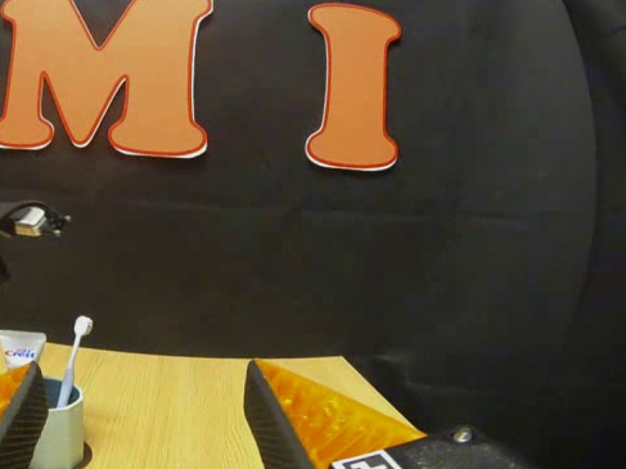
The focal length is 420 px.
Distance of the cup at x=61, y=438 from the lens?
29.8 centimeters, roughly.
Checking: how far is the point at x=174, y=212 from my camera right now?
Close to 62.6 centimeters.
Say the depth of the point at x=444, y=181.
73.4 centimeters, roughly.
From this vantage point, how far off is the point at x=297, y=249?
I'd estimate 69.1 centimeters.
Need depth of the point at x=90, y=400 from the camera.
Maybe 45.0 centimeters.
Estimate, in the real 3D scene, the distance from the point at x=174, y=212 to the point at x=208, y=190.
My estimate is 6.9 centimeters.
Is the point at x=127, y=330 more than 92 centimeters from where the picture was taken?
No
